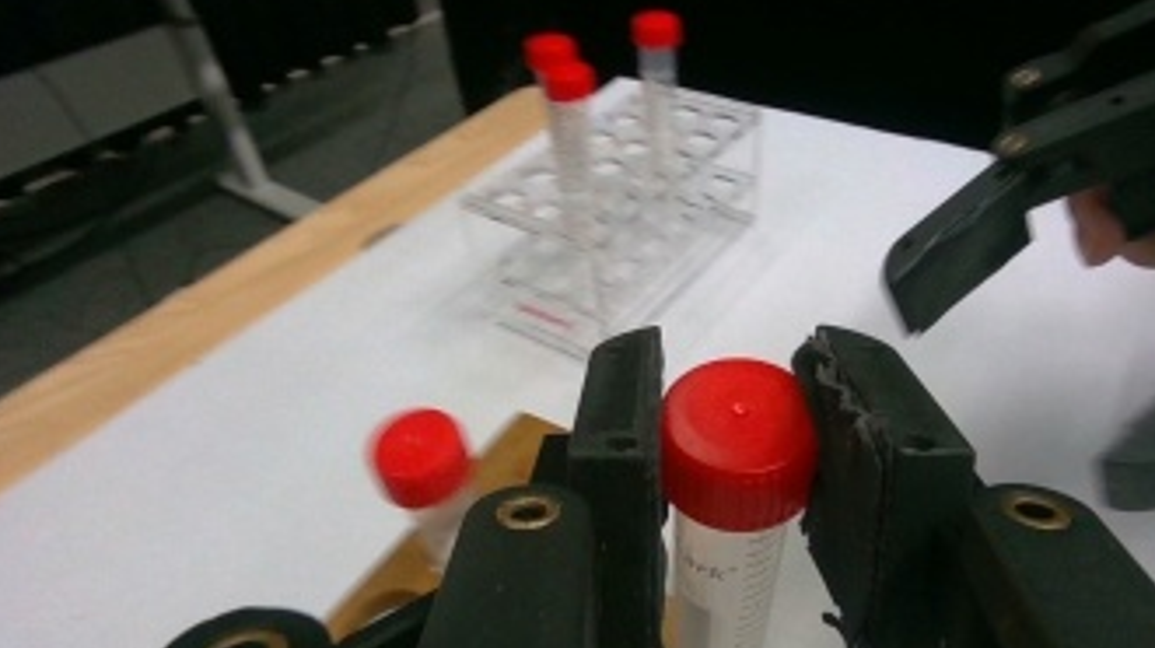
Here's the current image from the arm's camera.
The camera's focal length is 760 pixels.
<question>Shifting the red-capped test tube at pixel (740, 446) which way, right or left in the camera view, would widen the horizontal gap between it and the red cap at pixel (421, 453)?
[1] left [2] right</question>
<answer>2</answer>
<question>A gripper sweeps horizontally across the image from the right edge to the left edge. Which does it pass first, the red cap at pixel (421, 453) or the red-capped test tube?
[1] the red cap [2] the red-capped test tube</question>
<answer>2</answer>
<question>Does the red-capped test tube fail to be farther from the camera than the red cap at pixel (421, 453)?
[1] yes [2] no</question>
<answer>1</answer>
